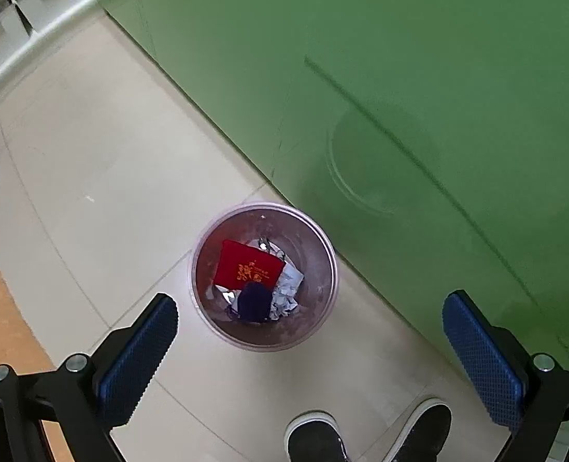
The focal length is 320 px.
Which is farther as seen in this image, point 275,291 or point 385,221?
point 275,291

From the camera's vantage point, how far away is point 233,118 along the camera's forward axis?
20.00 inches

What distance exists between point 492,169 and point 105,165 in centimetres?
72.3

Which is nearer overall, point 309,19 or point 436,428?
point 309,19

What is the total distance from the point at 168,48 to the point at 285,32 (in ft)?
1.230

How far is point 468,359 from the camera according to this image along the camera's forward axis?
0.084m

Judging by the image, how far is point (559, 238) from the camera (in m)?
0.169

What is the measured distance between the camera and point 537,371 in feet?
0.186

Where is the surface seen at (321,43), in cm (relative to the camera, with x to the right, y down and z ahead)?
(2.8, -15.1, 22.4)

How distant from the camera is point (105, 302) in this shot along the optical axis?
585 millimetres

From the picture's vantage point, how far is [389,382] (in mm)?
620

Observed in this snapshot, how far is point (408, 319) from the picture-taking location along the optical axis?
0.602 metres

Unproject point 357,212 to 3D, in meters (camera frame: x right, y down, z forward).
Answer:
(0.097, -0.025, 0.413)

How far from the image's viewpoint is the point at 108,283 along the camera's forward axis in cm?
59.3

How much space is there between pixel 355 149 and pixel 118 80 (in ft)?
2.267

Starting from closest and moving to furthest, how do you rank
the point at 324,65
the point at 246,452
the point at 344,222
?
1. the point at 324,65
2. the point at 344,222
3. the point at 246,452

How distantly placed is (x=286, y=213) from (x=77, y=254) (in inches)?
19.17
